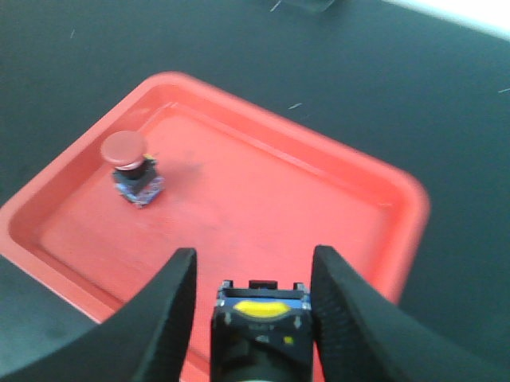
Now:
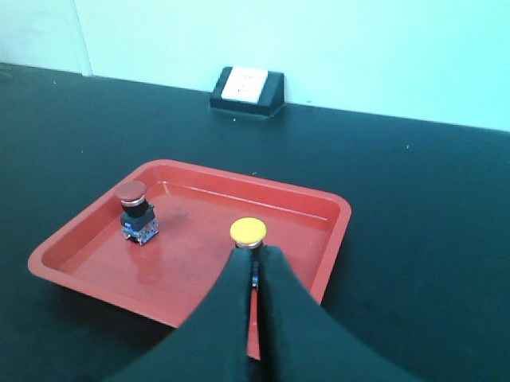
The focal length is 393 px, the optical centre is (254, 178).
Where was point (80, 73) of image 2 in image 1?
out of view
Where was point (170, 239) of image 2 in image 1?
[178, 205]
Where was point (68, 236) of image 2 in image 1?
[43, 191]
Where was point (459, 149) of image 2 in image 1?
out of view
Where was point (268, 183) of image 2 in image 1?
[313, 138]
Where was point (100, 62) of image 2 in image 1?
out of view
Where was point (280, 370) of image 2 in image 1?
on the gripper
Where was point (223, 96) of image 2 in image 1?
out of view
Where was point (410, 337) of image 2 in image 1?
out of view
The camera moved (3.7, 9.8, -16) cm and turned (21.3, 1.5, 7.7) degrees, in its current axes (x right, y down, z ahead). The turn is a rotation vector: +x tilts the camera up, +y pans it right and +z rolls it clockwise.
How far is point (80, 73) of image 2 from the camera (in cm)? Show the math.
Same point in image 1: out of view, so can't triangulate
Depth by eye ≈ 110.4 cm
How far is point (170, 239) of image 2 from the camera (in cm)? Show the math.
Same point in image 1: (178, 205)
Lens distortion: small
With the camera's turn undone = (178, 205) rotated by (-21.3, -1.5, -7.7) degrees = (174, 376)
Shift in y = 376 - 239 = 137 px
Pixels from centre = 376 - 178 = 198 px
Depth = (focal length * move down - pixels from centre * move ahead) / shift = (393 * 9.8 - 198 * (-16)) / 137 = (3851.4 - (-3168)) / 137 = 7019.4 / 137 = 51.2 cm
